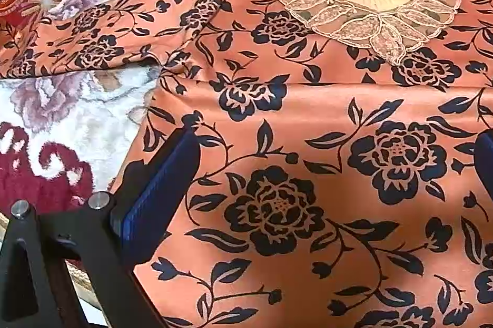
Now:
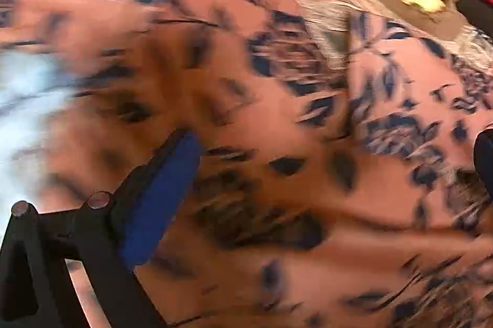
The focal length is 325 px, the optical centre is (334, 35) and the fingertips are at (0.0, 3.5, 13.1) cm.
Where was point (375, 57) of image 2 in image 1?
[333, 13]
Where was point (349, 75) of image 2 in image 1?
[316, 27]
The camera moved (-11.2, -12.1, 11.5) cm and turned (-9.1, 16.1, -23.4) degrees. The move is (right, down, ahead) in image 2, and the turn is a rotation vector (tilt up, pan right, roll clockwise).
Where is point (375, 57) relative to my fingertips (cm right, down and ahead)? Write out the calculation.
Match in image 1: (333, 13)
Lens distortion: small
Without the rotation = (333, 13) rotated by (9.1, -16.1, 23.4) degrees = (261, -58)
Parallax in y = -58 - 57 = -115 px
Pixels from centre = -58 - 35 = -93 px
Depth = (focal length * move down - pixels from centre * move ahead) / parallax = (325 * (-12.1) - (-93) * 11.5) / (-115) = (-3932.5 - (-1069.5)) / (-115) = -2863 / (-115) = 24.9 cm
Right of the camera = (x - centre x) * depth / focal length = (375 - 334) * 24.9 / 325 = 3.1 cm
Down from the camera = (y - centre y) * depth / focal length = (57 - 35) * 24.9 / 325 = 1.7 cm
From the fingertips = (right, down, depth) - fingertips = (3.1, 1.7, 24.9) - (0.0, 3.5, 13.1) = (3.1, -1.8, 11.8) cm
Between the fingers? no
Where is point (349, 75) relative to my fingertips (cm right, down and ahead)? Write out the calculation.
Match in image 1: (316, 27)
Lens distortion: small
Without the rotation = (316, 27) rotated by (9.1, -16.1, 23.4) degrees = (238, -53)
Parallax in y = -53 - 75 = -128 px
Pixels from centre = -53 - 35 = -88 px
Depth = (focal length * move down - pixels from centre * move ahead) / parallax = (325 * (-12.1) - (-88) * 11.5) / (-128) = (-3932.5 - (-1012)) / (-128) = -2920.5 / (-128) = 22.8 cm
Right of the camera = (x - centre x) * depth / focal length = (349 - 334) * 22.8 / 325 = 1.1 cm
Down from the camera = (y - centre y) * depth / focal length = (75 - 35) * 22.8 / 325 = 2.8 cm
From the fingertips = (right, down, depth) - fingertips = (1.1, 2.8, 22.8) - (0.0, 3.5, 13.1) = (1.1, -0.7, 9.7) cm
Between the fingers? no
